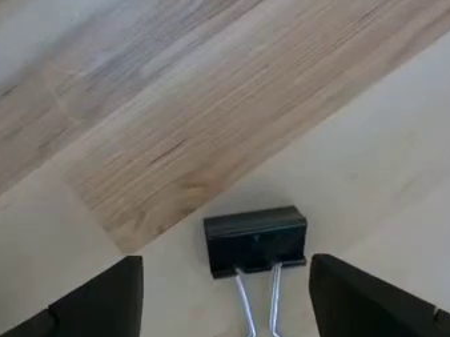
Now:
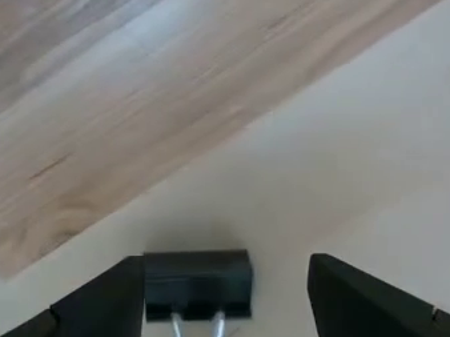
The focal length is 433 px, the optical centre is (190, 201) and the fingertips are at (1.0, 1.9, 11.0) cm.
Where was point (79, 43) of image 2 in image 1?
[194, 39]
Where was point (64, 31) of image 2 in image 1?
[180, 29]
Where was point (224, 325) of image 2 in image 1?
[281, 275]
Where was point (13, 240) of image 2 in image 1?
[135, 220]
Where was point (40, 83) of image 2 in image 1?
[159, 76]
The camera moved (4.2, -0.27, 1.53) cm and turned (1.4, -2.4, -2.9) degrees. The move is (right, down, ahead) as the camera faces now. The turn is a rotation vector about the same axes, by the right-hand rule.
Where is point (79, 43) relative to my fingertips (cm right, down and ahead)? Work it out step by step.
In image 1: (194, 39)
Lens distortion: small
With the camera's turn undone = (194, 39) rotated by (-1.4, 2.4, 2.9) degrees = (220, 52)
Shift in x = 220 - 79 = 141 px
Pixels from centre = 220 - 190 = 30 px
Depth = (focal length * move right - pixels from centre * move ahead) / shift = (433 * 4.2 - 30 * 1.53) / 141 = (1818.6 - 45.9) / 141 = 1772.7 / 141 = 12.6 cm
Right of the camera = (x - centre x) * depth / focal length = (79 - 190) * 12.6 / 433 = -3.2 cm
Down from the camera = (y - centre y) * depth / focal length = (43 - 201) * 12.6 / 433 = -4.6 cm
Offset = (right, down, depth) - fingertips = (-3.2, -4.6, 12.6) - (1.0, 1.9, 11.0) = (-4.2, -6.5, 1.6) cm
Is that point where the fingertips would close? no
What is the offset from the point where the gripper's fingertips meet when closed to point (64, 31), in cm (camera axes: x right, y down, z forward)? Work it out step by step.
In image 1: (180, 29)
Lens distortion: small
With the camera's turn undone = (180, 29) rotated by (-1.4, 2.4, 2.9) degrees = (207, 41)
Shift in x = 207 - 64 = 143 px
Pixels from centre = 207 - 190 = 17 px
Depth = (focal length * move right - pixels from centre * move ahead) / shift = (433 * 4.2 - 17 * 1.53) / 143 = (1818.6 - 26.01) / 143 = 1792.59 / 143 = 12.5 cm
Right of the camera = (x - centre x) * depth / focal length = (64 - 190) * 12.5 / 433 = -3.6 cm
Down from the camera = (y - centre y) * depth / focal length = (31 - 201) * 12.5 / 433 = -4.9 cm
Offset = (right, down, depth) - fingertips = (-3.6, -4.9, 12.5) - (1.0, 1.9, 11.0) = (-4.6, -6.8, 1.5) cm
Is that point where the fingertips would close? no
